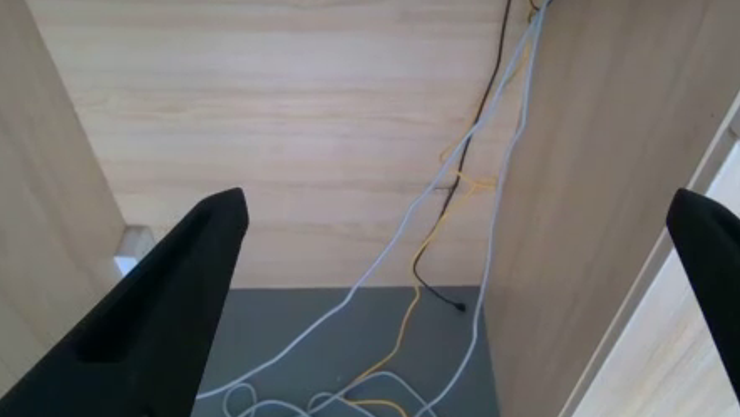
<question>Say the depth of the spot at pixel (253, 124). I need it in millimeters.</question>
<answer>Along the camera's viewing axis, the spot at pixel (253, 124) is 915 mm out.</answer>
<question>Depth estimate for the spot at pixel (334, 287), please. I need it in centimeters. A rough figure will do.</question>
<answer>The z-distance from the camera to the spot at pixel (334, 287) is 118 cm.</answer>
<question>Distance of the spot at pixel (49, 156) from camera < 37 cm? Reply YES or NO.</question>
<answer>NO</answer>
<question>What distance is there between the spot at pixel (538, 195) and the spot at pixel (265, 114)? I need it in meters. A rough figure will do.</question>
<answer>Going straight from the spot at pixel (538, 195) to the spot at pixel (265, 114) covers 0.44 m.</answer>
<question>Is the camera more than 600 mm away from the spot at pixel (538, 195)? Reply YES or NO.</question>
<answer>YES</answer>
